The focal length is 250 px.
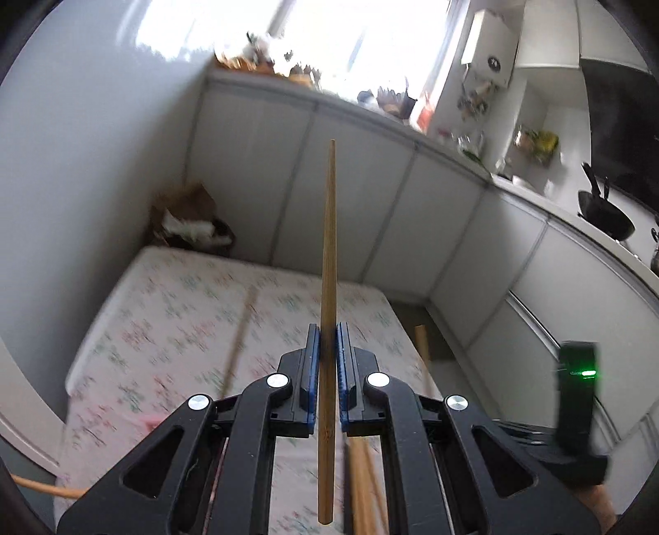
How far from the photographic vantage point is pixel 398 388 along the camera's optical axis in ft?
0.246

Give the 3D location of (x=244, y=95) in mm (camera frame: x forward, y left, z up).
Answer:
(661, 284, 580)

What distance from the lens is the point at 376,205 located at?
94.2 centimetres

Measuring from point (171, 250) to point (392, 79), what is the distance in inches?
59.99

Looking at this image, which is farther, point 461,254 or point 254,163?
point 461,254

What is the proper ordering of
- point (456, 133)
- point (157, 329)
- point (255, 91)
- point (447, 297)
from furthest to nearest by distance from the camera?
point (456, 133) → point (447, 297) → point (255, 91) → point (157, 329)

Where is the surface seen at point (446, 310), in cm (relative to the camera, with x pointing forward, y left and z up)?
(111.1, -55.1, -19.0)

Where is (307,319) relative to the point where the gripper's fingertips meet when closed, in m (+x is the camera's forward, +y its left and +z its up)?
(0.338, 0.041, -0.056)

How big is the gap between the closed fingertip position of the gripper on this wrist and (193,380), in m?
0.258

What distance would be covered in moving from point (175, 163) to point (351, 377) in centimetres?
85.5

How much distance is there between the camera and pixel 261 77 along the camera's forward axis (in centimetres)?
62.8

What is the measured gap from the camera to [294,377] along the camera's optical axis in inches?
3.36

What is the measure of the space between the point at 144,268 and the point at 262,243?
1.865 ft

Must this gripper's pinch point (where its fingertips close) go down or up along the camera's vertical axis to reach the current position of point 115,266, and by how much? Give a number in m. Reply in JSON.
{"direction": "up", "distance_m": 0.043}

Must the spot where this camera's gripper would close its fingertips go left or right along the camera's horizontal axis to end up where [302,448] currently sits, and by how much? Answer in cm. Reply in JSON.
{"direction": "left", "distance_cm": 3.4}

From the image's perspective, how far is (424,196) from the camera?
3.104ft

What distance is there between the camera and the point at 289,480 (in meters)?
0.213

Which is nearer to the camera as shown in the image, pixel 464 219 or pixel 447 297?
pixel 464 219

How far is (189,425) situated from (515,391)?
0.972 metres

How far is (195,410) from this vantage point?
0.202ft

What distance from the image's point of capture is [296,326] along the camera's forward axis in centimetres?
44.1

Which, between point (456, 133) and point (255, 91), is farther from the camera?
point (456, 133)

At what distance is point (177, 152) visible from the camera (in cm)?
64.6

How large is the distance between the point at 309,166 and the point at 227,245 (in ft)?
1.318

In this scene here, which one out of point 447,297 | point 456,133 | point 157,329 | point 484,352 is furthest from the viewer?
point 456,133

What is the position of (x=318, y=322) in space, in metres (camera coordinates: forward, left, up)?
(0.470, 0.022, -0.098)

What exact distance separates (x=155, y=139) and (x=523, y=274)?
4.009 feet
